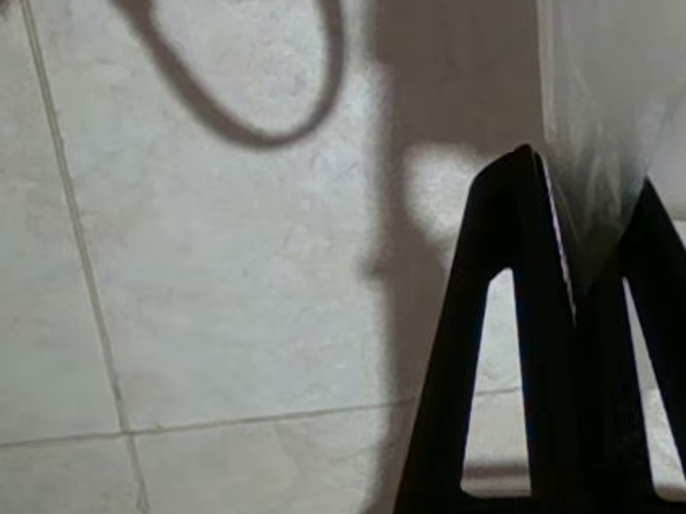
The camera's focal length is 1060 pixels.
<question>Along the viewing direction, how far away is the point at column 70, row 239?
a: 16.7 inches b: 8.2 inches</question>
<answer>a</answer>
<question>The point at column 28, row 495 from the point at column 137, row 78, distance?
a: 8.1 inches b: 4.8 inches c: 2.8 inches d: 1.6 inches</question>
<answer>a</answer>
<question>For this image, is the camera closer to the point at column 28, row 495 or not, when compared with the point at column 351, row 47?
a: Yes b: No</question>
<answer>b</answer>
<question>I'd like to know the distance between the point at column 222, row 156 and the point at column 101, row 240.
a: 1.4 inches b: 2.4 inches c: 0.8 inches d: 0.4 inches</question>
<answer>b</answer>
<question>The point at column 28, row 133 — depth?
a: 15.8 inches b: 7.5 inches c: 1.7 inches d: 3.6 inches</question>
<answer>a</answer>
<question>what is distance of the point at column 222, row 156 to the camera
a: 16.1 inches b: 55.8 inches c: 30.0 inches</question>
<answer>a</answer>
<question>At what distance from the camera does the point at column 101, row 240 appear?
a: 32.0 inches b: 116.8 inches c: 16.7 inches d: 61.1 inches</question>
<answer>c</answer>
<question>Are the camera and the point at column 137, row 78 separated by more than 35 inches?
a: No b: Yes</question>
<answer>a</answer>
